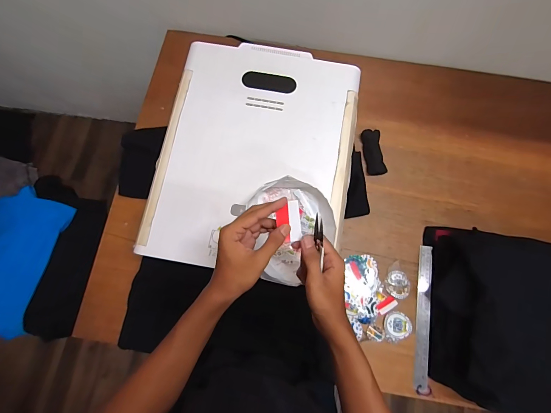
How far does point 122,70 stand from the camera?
1636mm

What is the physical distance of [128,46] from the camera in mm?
1605

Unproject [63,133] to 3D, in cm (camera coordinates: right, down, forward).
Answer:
(-124.8, -43.3, 166.5)

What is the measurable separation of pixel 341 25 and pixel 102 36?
1.255 m

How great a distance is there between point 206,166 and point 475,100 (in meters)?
0.817

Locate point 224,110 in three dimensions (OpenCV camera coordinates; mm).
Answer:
(-115, -214, 637)

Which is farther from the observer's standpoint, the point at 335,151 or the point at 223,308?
the point at 335,151

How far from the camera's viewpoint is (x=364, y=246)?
29.62 inches

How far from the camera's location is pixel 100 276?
2.306 ft

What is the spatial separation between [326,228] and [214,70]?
0.437 metres

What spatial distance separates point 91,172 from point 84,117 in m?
0.336

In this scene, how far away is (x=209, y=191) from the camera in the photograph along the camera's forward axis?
62.7cm

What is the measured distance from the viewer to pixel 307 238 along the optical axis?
0.412 m

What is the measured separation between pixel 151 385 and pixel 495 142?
0.994 metres

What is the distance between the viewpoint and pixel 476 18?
90.3cm

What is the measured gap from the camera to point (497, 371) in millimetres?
571

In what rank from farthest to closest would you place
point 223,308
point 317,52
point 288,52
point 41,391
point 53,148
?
point 53,148 > point 41,391 > point 317,52 > point 288,52 > point 223,308

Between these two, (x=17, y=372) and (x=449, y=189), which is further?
(x=17, y=372)

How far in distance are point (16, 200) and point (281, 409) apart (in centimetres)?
95.7

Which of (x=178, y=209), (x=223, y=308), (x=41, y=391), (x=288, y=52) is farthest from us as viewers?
(x=41, y=391)

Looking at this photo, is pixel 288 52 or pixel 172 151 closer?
pixel 172 151

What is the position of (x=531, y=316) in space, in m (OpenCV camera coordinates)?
(0.523, 0.226, 0.616)

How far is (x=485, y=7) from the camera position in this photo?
0.881m
